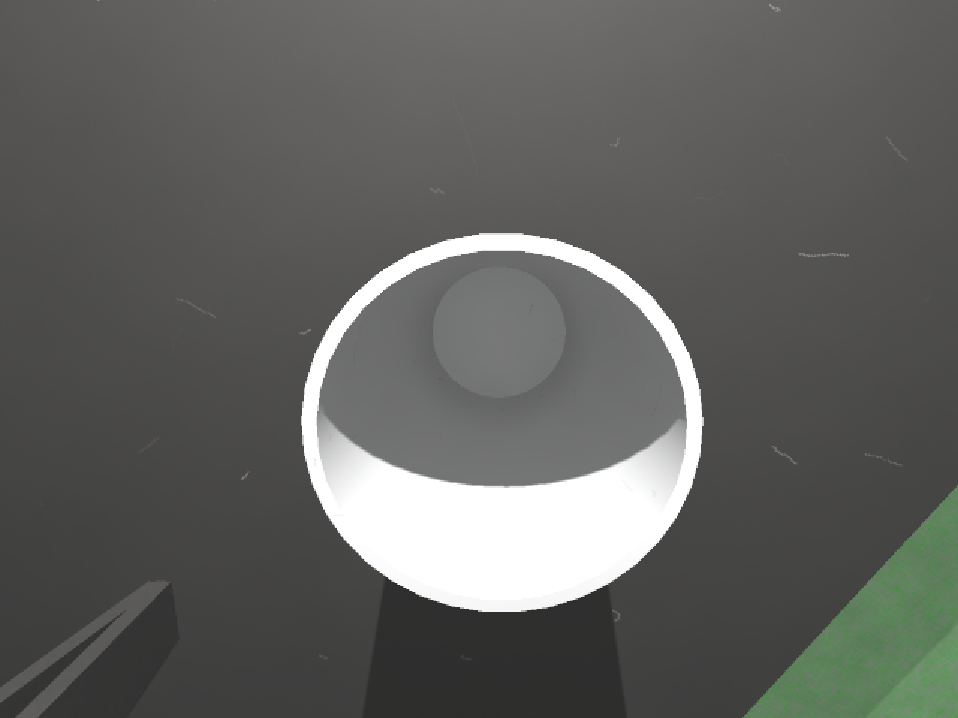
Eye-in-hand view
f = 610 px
- Depth estimate for the cup, please. In centimetres, please. Roughly is fine.
- 21 cm
- the point at (x=395, y=412) less than 5.8 cm from the end effector fingertips
- No
- Q: lateral offset of the point at (x=915, y=72) from the end effector's fingertips. In centimetres, please. Roughly is fine.
- Right by 13 cm
- how much further does the gripper need to advance to be level with the point at (x=529, y=400)
In centimetres, please. Roughly is fine.
- 14 cm
- Quick one: in the hand's frame, is the point at (x=915, y=72) up or down from the tool line, and how far, in centimetres? Roughly is fine.
- Up by 9 cm
- aim check on the cup, tolerance 3.3 cm
- Yes
- Ignoring left-right and up-down, how far ahead of the fingers along the tool axis is the point at (x=915, y=72), in centimetres? Roughly is fine.
- 16 cm
